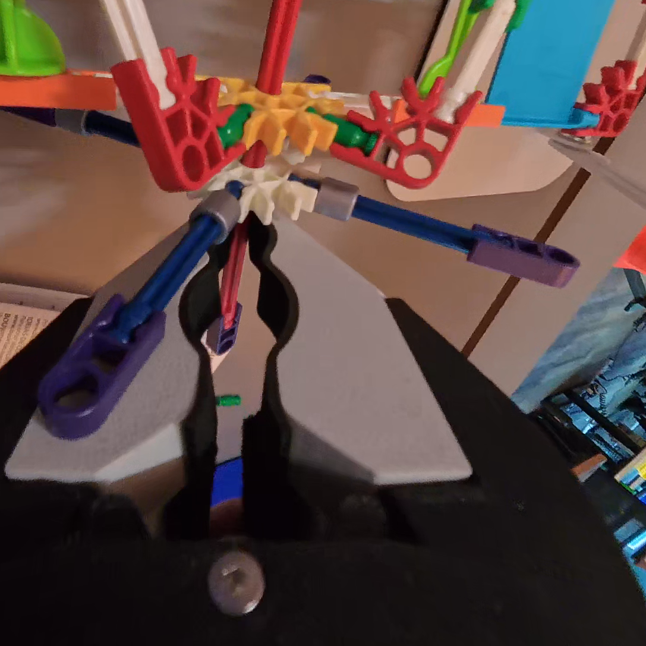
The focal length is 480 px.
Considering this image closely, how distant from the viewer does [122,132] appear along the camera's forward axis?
0.341 feet

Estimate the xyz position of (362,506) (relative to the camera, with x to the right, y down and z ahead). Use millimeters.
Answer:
(4, 22, 66)

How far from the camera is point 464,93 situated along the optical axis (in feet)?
0.335

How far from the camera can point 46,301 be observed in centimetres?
18.7

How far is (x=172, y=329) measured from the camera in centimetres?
8.4

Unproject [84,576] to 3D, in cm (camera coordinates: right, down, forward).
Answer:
(-2.5, 2.6, 5.1)

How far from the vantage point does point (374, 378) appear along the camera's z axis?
0.082 metres

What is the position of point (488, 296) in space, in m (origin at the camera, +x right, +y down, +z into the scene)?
(0.129, -0.027, 0.421)

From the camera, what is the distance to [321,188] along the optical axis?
0.376ft

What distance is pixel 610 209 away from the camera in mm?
434

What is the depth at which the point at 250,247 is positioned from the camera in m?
0.126

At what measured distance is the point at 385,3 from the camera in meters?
0.181
